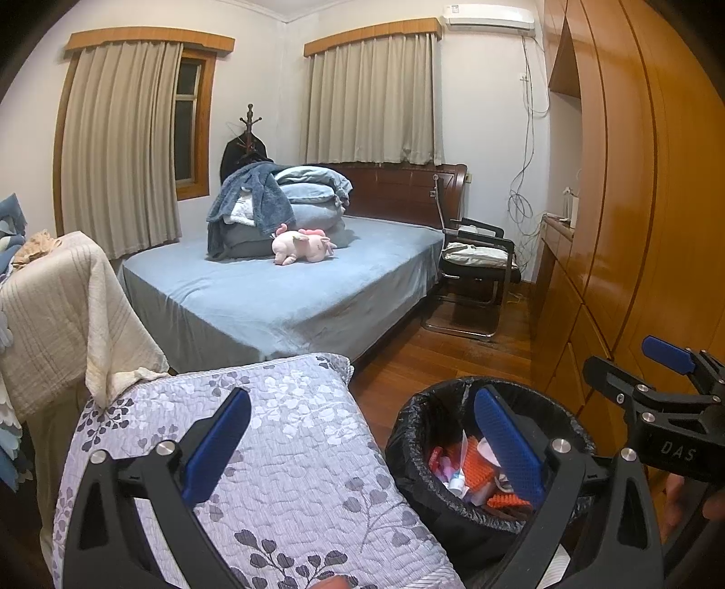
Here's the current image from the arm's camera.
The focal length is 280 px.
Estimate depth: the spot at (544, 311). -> 4 ft.
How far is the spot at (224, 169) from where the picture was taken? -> 8 ft.
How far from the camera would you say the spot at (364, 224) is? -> 7 ft.
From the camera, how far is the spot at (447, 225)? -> 5 ft.
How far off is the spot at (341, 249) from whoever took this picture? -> 5 ft.
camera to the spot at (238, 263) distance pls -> 4 ft.
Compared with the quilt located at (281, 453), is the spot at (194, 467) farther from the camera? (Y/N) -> N.
